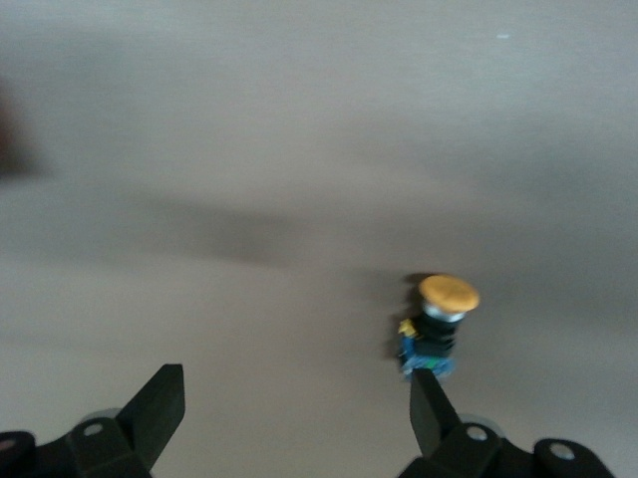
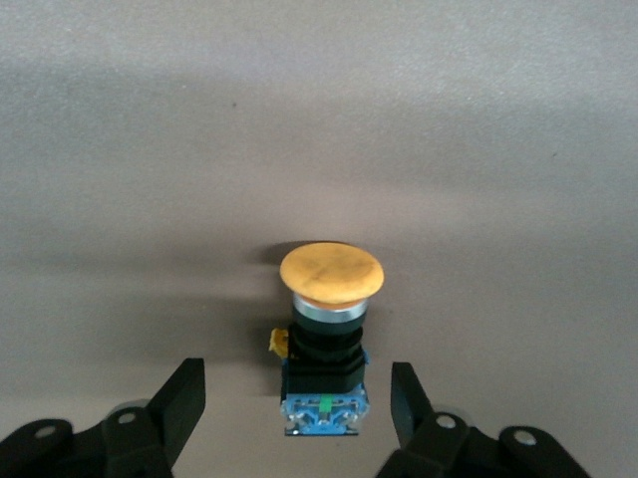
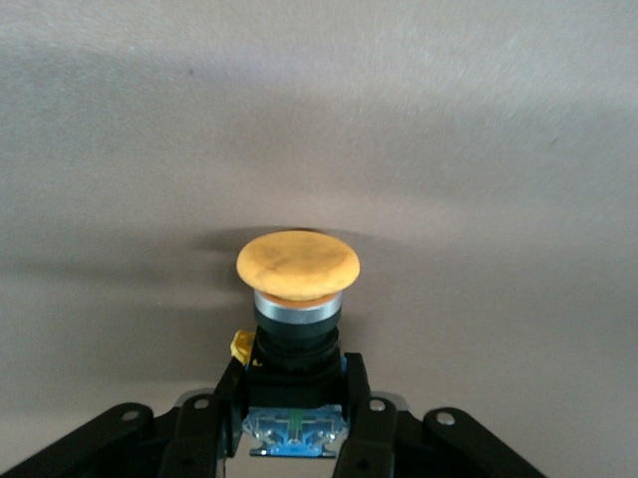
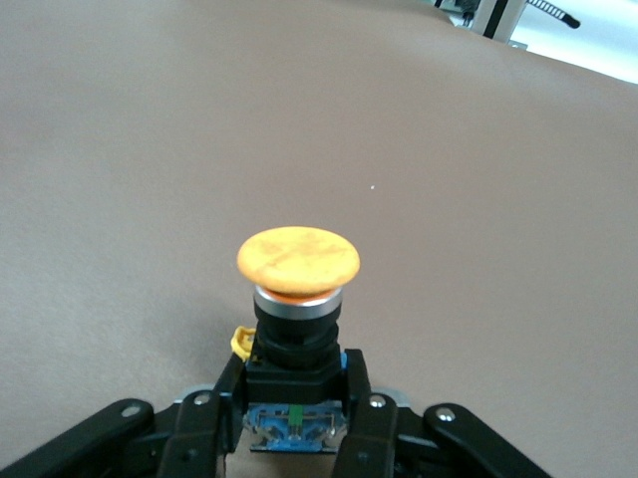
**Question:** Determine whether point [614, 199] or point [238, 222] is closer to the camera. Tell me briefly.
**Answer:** Point [238, 222], by the look of it.

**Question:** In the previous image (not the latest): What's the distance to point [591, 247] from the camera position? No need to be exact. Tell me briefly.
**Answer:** Around 15 centimeters.

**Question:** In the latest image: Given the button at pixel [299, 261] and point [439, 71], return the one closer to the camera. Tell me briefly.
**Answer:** The button at pixel [299, 261] is in front.

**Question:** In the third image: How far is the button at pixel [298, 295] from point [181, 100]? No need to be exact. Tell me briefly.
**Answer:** Looks like 7 centimeters.

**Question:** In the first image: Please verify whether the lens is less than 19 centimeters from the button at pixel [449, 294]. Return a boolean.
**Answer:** false

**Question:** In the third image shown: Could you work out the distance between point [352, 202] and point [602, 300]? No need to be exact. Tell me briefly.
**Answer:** Approximately 11 centimeters.

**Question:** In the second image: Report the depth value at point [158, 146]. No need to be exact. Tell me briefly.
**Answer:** Around 14 centimeters.

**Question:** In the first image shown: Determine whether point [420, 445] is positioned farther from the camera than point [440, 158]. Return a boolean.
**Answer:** false

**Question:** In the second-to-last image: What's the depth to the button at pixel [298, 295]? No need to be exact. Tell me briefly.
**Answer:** Close to 11 centimeters.

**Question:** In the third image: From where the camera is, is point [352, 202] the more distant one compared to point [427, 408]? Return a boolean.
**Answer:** false

